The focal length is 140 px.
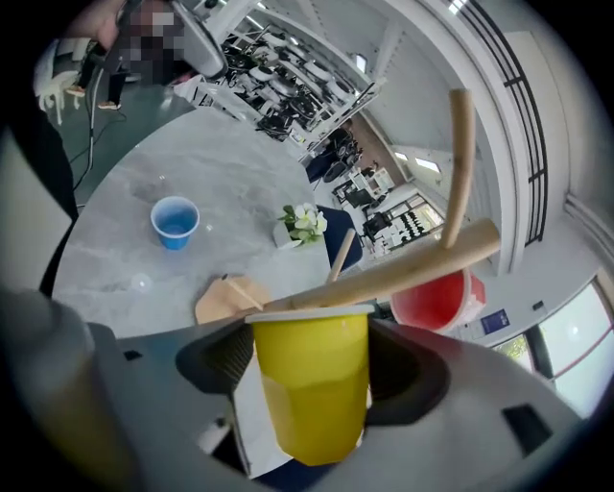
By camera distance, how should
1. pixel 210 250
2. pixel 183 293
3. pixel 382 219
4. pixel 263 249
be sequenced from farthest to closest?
pixel 382 219 > pixel 263 249 > pixel 210 250 > pixel 183 293

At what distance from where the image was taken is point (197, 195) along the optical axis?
0.917 ft

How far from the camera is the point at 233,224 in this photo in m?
0.33

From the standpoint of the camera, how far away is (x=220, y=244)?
0.28 meters

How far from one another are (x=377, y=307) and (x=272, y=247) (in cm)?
283.4

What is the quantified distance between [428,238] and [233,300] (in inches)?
148.05

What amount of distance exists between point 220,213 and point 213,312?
0.730ft

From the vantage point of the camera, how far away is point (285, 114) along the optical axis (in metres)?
1.17

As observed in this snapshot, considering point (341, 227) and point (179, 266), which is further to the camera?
point (341, 227)

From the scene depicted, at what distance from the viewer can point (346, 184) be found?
4.06 m

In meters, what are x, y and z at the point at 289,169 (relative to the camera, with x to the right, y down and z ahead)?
(-0.103, -0.389, 0.672)

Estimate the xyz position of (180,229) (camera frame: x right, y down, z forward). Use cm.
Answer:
(-24.7, -3.4, 22.2)

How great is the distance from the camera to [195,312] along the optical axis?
0.19 metres

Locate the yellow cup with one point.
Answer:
(313, 380)

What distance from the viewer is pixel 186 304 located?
190mm

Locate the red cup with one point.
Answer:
(436, 301)

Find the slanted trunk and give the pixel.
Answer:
(403, 273)

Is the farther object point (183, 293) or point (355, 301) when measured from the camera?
point (183, 293)

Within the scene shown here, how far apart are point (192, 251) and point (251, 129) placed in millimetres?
719

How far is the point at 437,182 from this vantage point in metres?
2.42
